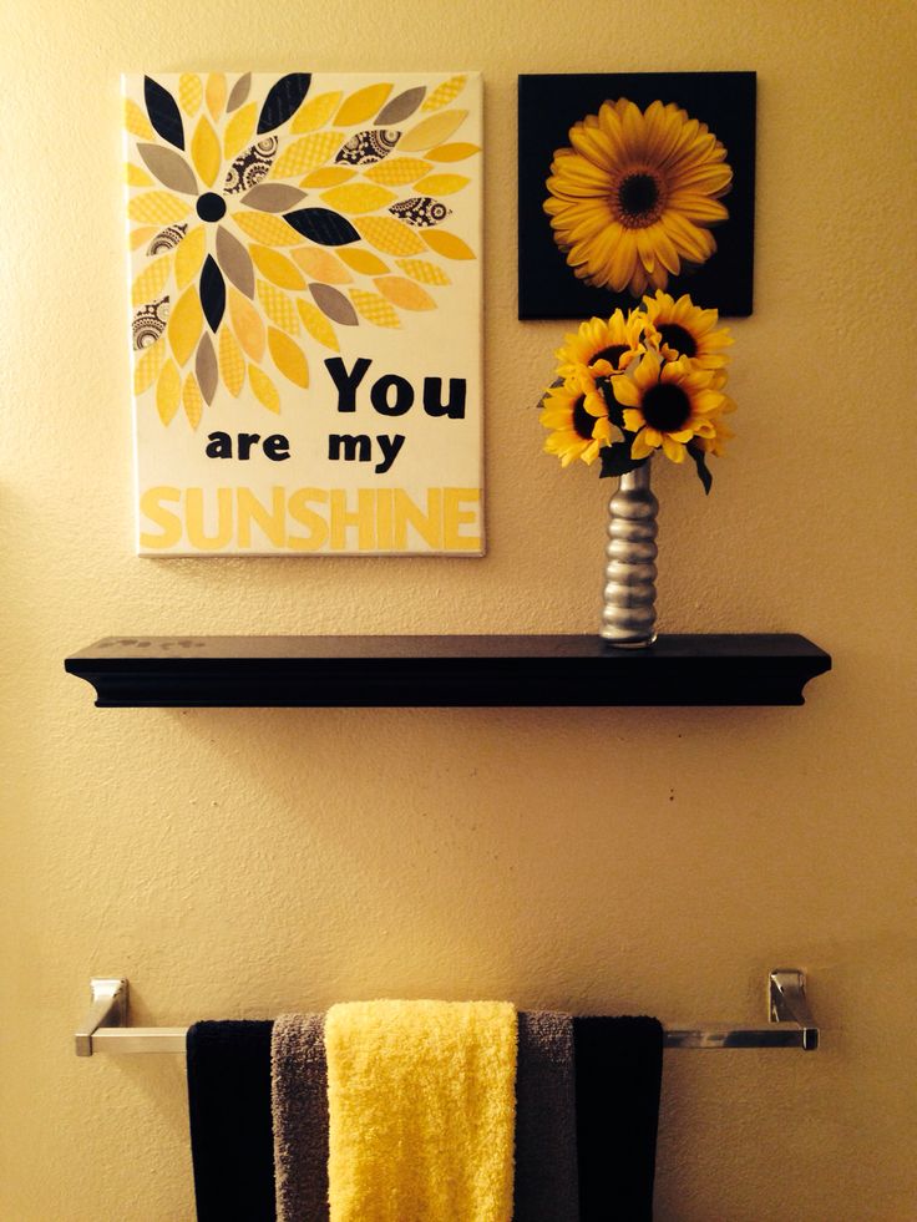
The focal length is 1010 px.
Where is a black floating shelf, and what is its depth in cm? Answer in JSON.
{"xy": [450, 670], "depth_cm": 82.5}
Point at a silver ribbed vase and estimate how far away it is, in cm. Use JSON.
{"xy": [632, 564], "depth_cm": 84.2}
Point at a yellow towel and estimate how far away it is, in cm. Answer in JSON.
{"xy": [420, 1111], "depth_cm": 83.6}
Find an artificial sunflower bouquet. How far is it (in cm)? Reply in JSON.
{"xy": [641, 389], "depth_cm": 79.5}
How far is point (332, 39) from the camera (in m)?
0.858
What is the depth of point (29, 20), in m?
0.863
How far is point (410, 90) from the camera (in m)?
0.854
